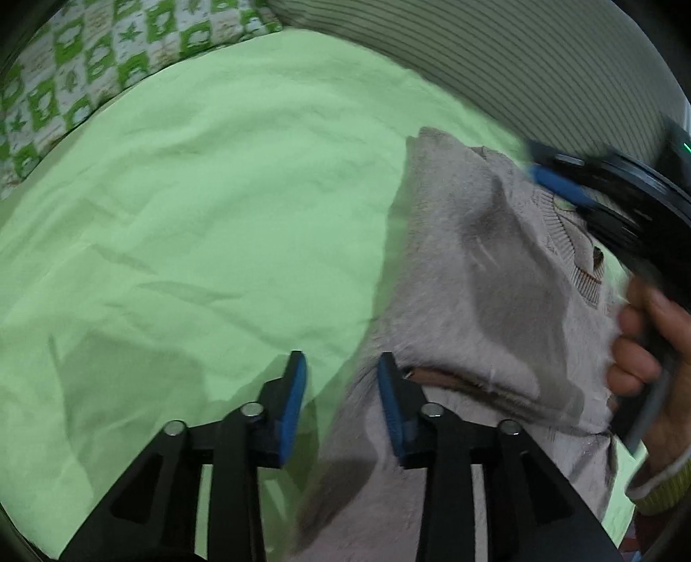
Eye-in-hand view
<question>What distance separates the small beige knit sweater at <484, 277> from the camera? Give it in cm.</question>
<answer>16.8 cm</answer>
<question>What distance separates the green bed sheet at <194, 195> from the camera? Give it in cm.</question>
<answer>14.6 cm</answer>
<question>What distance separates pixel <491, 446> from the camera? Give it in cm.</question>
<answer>6.2 cm</answer>
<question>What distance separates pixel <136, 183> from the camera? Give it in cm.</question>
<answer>13.7 cm</answer>
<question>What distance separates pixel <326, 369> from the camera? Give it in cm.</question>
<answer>14.1 cm</answer>
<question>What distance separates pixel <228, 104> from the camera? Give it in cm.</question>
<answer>16.1 cm</answer>
